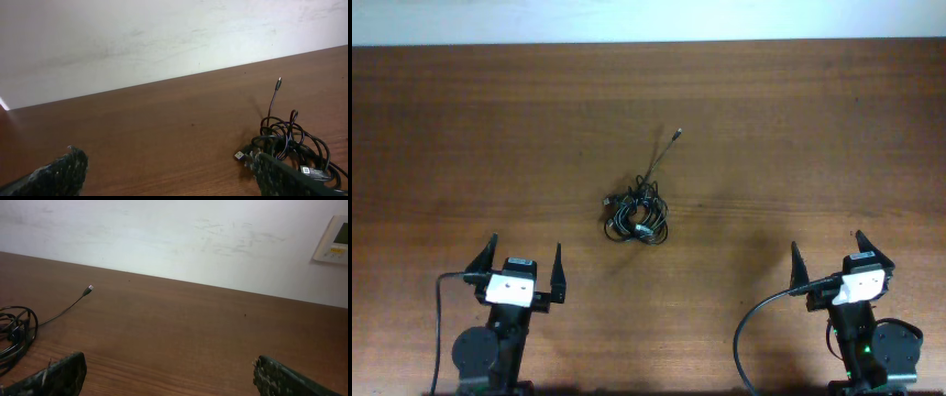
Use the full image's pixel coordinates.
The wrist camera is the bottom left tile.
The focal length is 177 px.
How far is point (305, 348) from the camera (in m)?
0.378
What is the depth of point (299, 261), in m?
0.548
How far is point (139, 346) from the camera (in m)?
0.333
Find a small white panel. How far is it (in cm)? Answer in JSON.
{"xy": [333, 239], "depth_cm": 50.0}
